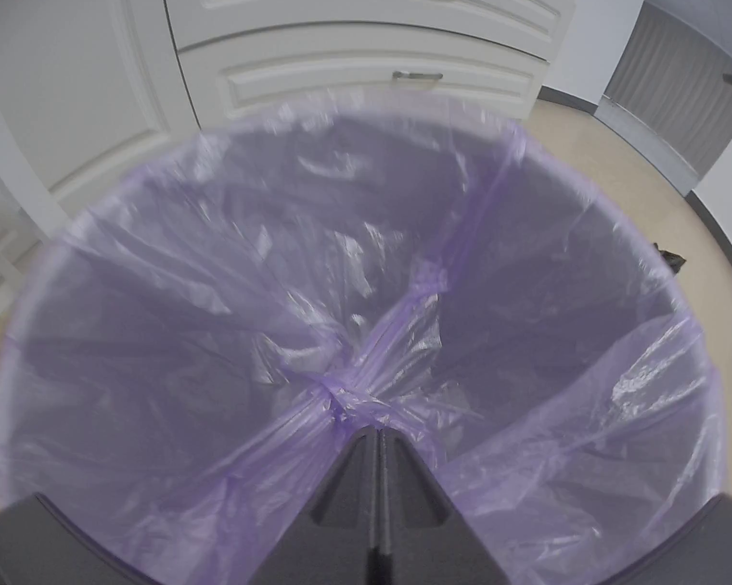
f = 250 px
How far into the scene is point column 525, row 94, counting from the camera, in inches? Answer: Approx. 18.8 inches
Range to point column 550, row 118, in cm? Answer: Approx. 89.3 centimeters
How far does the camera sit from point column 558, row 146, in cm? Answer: Approx. 69.3 centimeters
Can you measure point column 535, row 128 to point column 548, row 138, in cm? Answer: Approx. 7.5 centimeters
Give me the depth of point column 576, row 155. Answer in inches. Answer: Approx. 26.7 inches
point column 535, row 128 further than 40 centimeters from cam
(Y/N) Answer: Y
